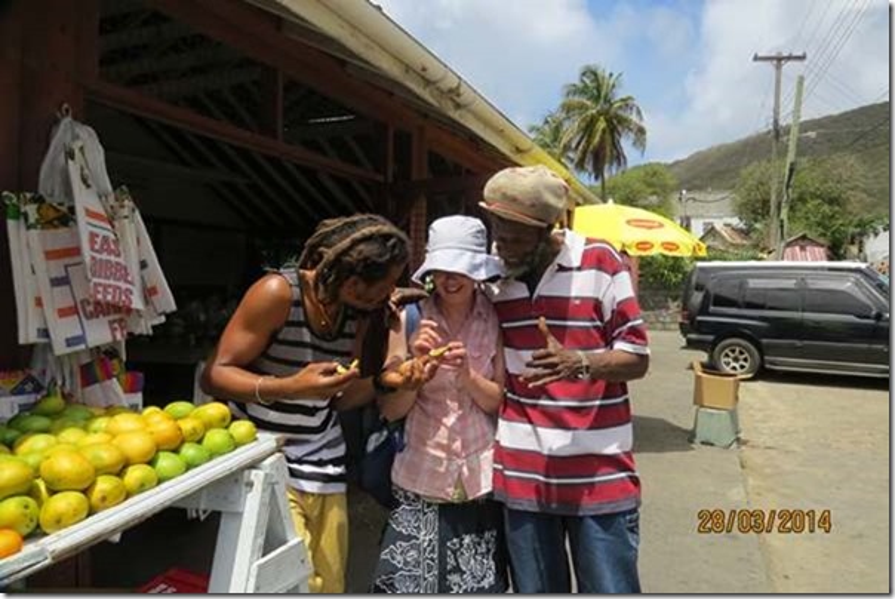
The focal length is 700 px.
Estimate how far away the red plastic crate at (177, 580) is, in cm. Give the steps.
Endpoints: (141, 587), (207, 587)
Real span ≈ 20.8 cm
Span in pixels = 207 - 141 = 66 px
Distance = focal length * real span / span in pixels = 700 * 20.8 / 66 = 220.6 cm
